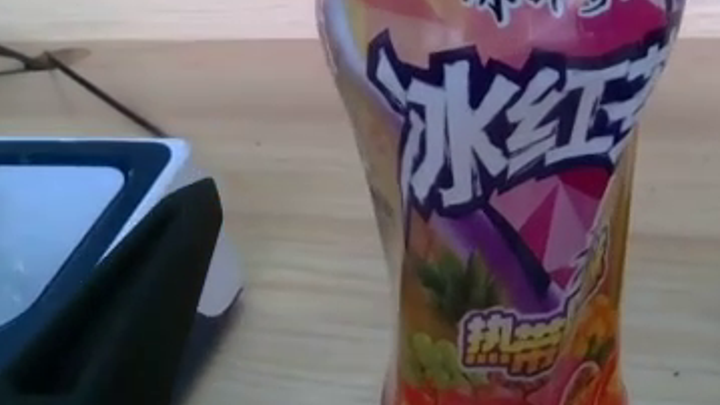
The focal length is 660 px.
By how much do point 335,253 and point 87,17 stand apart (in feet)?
1.243

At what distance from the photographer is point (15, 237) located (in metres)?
0.231

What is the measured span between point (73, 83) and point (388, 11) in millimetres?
433

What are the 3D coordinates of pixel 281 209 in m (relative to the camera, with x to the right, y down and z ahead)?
(-0.036, 0.004, 0.307)

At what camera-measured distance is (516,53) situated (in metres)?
0.087

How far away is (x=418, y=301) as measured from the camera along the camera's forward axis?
0.410ft

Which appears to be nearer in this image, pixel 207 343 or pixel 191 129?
pixel 207 343

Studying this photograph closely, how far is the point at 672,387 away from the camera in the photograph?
0.626ft

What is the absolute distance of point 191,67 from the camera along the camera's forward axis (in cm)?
46.5

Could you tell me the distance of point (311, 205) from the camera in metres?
0.304

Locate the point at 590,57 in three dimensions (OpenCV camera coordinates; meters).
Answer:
(0.033, -0.021, 0.088)

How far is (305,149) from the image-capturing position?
1.141 feet

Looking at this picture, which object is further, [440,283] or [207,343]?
[207,343]

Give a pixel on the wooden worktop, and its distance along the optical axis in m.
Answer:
[293,85], 0.416 m

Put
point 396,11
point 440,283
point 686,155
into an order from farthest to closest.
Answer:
1. point 686,155
2. point 440,283
3. point 396,11

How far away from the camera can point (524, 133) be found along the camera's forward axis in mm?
96

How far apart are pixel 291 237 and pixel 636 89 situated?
20.8 cm

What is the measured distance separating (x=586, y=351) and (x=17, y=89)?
461 mm
